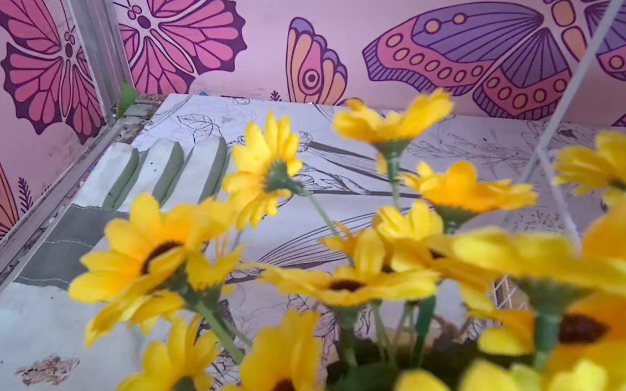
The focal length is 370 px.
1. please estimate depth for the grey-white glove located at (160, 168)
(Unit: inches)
12.2 inches
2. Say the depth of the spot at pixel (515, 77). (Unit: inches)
16.5 inches
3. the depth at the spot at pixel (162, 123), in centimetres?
38.5 centimetres
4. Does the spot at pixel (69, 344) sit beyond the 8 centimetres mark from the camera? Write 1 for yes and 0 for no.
1
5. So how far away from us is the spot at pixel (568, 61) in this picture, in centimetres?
40.6 centimetres
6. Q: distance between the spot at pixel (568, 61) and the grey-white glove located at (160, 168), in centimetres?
40.2 centimetres
